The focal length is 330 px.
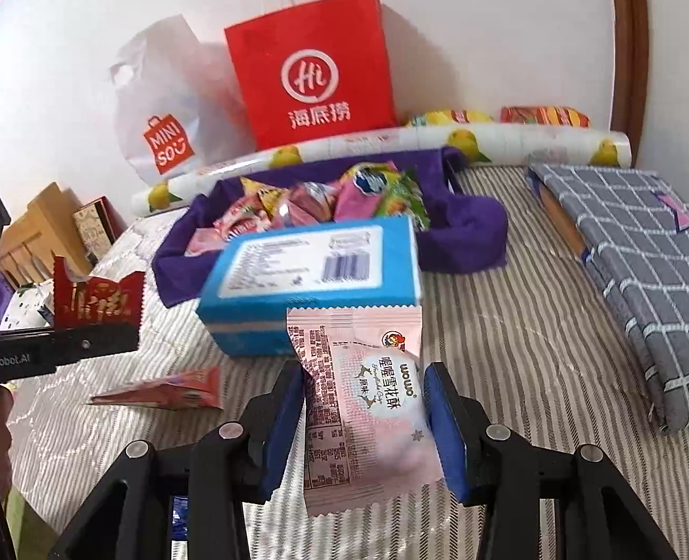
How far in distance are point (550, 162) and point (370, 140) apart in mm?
267

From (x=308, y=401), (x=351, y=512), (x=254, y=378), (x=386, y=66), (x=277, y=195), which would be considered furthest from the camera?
(x=386, y=66)

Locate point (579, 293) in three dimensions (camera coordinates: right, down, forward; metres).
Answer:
(0.199, 0.011, 0.223)

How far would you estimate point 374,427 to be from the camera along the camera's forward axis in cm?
10.2

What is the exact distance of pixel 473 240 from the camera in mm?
251

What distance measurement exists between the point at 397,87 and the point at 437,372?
21.59 inches

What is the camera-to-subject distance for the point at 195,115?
16.99 inches

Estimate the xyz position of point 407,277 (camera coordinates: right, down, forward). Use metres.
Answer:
(0.038, -0.002, 0.195)

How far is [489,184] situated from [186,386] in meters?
0.406

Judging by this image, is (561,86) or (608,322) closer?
(608,322)

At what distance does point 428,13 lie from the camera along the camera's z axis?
1.298ft

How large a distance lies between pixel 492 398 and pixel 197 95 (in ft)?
1.787

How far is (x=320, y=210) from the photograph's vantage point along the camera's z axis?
310 mm

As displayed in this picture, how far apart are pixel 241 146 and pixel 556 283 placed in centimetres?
50.7

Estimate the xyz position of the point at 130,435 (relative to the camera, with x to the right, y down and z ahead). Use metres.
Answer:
(-0.178, 0.125, 0.202)

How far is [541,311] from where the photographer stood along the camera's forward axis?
0.221 meters

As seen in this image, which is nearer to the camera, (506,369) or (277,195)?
(506,369)

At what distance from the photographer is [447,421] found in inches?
3.28

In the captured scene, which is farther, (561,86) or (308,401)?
(561,86)

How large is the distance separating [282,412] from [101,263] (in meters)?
0.549

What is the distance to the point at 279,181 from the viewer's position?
448mm

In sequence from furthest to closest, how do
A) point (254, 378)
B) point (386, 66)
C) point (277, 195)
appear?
point (386, 66) → point (277, 195) → point (254, 378)

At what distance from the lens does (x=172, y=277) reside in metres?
0.313
